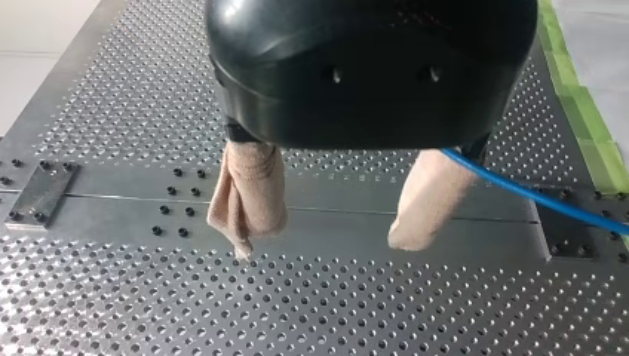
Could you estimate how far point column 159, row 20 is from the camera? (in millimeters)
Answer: 806 millimeters.
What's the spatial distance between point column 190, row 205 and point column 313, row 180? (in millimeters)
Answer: 155 millimeters.
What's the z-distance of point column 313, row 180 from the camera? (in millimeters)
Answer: 576 millimeters.
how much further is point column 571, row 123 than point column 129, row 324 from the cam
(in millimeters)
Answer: 189 millimeters.
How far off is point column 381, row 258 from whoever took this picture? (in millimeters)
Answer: 505 millimeters.
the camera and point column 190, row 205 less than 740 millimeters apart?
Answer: Yep.
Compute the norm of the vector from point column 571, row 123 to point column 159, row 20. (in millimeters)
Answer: 696 millimeters.
